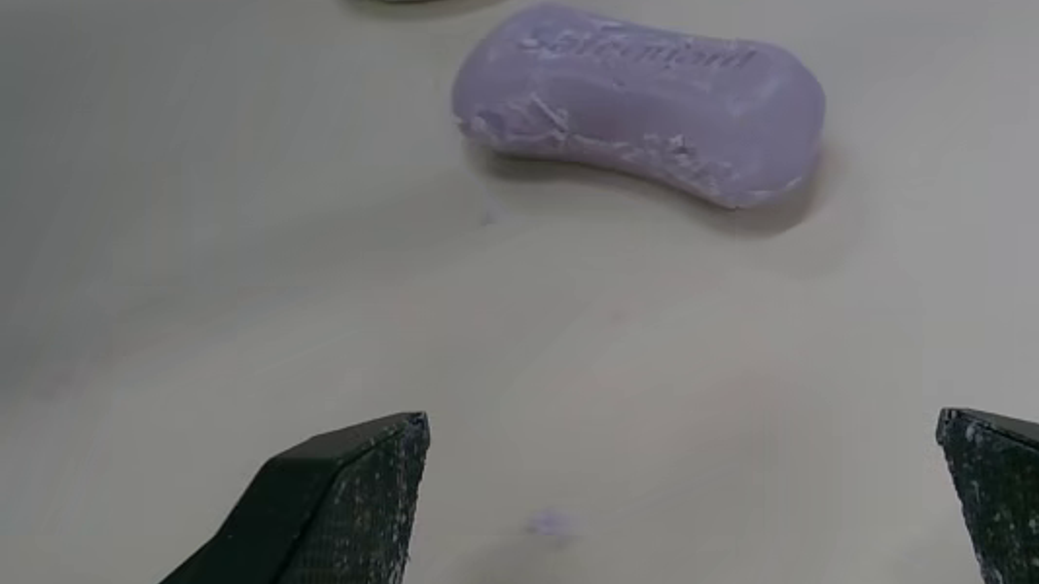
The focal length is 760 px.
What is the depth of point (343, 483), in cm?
7.4
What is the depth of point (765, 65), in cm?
16.0
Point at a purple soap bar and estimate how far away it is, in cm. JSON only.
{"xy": [716, 117], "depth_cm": 15.5}
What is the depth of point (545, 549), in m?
0.122
